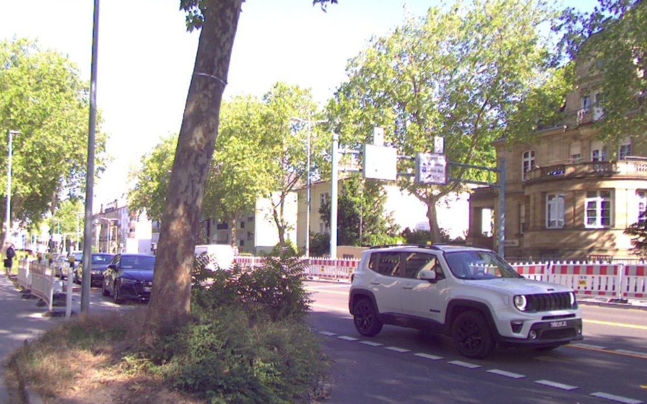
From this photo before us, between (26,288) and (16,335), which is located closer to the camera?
(16,335)

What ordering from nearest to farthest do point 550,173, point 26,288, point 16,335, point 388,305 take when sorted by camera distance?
1. point 16,335
2. point 388,305
3. point 26,288
4. point 550,173

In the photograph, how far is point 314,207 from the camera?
68.8 metres

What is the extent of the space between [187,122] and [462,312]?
539 cm

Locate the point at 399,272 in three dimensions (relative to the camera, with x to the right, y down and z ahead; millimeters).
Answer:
(1324, 1225, 10355)

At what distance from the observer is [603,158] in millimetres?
38407

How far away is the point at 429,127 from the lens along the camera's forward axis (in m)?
36.0

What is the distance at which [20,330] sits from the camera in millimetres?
9047

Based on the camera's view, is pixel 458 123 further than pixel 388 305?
Yes

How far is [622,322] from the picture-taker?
12.8 meters

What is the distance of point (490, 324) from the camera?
8.72 metres

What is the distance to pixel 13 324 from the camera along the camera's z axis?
969 cm

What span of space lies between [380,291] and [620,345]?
3852mm

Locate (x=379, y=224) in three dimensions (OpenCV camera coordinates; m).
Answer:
(5.11, 2.14, 54.87)

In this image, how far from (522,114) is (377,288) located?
90.4 feet

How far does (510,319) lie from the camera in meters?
8.48

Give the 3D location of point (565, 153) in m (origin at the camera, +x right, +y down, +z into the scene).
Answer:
(17.27, -3.32, 45.00)

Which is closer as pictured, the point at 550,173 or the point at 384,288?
the point at 384,288

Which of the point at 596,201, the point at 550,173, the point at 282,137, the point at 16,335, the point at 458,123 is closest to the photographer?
the point at 16,335

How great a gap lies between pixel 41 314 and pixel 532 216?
124 ft

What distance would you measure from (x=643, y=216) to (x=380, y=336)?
3381 centimetres

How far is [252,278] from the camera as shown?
921cm

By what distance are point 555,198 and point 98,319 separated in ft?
121
